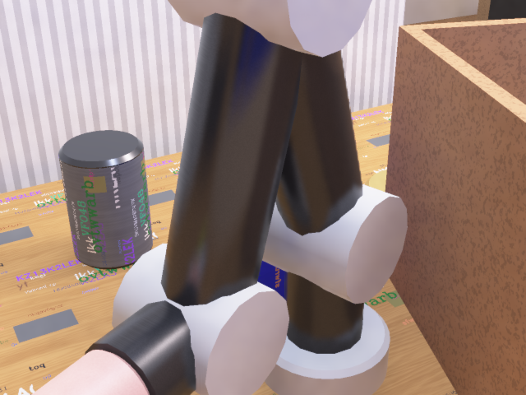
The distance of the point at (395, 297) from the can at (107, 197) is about 26 cm.
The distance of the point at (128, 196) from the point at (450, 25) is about 30 cm.
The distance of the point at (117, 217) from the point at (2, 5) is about 28 cm.
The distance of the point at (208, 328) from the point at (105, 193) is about 25 cm.
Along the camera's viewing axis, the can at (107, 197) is 61 cm out.
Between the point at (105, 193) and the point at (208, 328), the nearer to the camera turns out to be the point at (208, 328).
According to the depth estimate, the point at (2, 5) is 74 cm from the camera.
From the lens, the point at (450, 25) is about 56 cm away.
